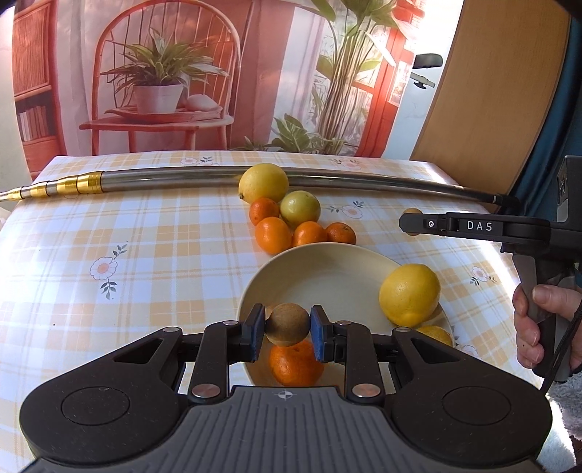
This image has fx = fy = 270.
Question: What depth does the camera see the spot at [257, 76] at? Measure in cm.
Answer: ~61.8 cm

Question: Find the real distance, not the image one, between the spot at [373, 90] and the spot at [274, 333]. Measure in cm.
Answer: ~78.6 cm

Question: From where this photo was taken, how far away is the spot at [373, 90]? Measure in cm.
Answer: ~68.0 cm

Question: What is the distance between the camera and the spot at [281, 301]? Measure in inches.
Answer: ~9.3 in

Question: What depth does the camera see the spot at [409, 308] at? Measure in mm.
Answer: ~211 mm

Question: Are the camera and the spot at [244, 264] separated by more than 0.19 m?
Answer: yes

